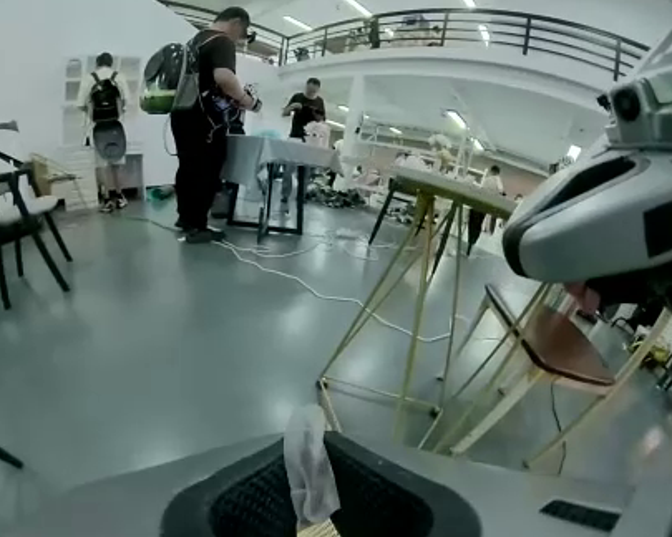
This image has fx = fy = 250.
The camera sees point column 267, row 314 at a depth of 112 cm.
The z-distance from the camera to point column 151, row 375 is 65 cm.
From the look of it, point column 191, row 305 is 105 cm from the camera.
The range from the camera to point column 191, row 380 is 68 cm.
